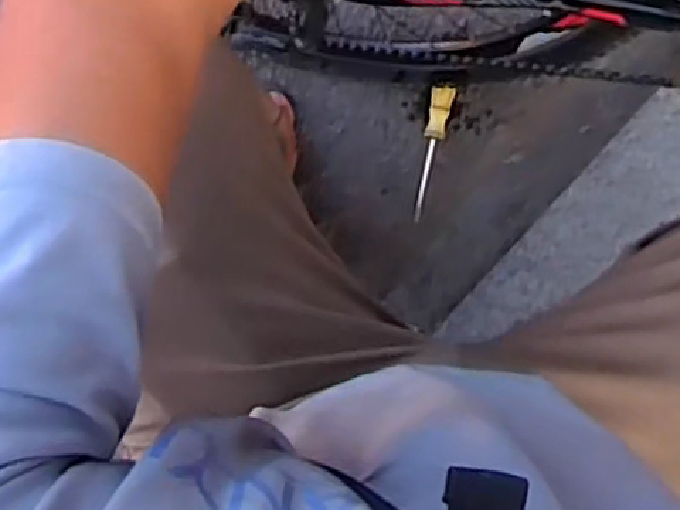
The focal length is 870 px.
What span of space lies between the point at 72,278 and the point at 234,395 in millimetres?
323

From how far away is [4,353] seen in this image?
249mm

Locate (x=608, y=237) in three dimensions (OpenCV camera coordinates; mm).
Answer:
(297, -20, 970)

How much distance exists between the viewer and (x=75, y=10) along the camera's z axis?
0.298 metres

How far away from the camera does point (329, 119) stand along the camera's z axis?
3.310 ft

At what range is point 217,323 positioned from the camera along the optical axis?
55.6 centimetres

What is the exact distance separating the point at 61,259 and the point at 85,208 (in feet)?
0.059

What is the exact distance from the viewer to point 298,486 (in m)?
0.302

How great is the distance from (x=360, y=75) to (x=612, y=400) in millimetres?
526

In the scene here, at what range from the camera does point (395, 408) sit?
46.3 cm

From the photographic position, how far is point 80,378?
0.861ft

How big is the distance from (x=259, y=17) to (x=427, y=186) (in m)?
0.323

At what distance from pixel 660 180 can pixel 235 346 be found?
59.2 centimetres

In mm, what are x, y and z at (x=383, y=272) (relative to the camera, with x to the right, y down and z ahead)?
(50, 20, 1007)

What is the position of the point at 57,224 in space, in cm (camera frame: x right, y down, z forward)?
(-8.7, -0.9, 26.4)

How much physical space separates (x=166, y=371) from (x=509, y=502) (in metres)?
0.313

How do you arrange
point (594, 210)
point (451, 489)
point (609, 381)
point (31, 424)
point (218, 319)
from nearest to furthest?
point (31, 424), point (451, 489), point (218, 319), point (609, 381), point (594, 210)

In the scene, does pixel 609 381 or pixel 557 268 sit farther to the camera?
pixel 557 268

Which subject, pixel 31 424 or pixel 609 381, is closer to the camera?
pixel 31 424

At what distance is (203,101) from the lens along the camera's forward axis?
54.0 centimetres

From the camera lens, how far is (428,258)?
39.19 inches

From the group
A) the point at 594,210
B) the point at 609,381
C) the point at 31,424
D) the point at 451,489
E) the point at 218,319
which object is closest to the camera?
the point at 31,424

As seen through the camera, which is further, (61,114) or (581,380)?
(581,380)
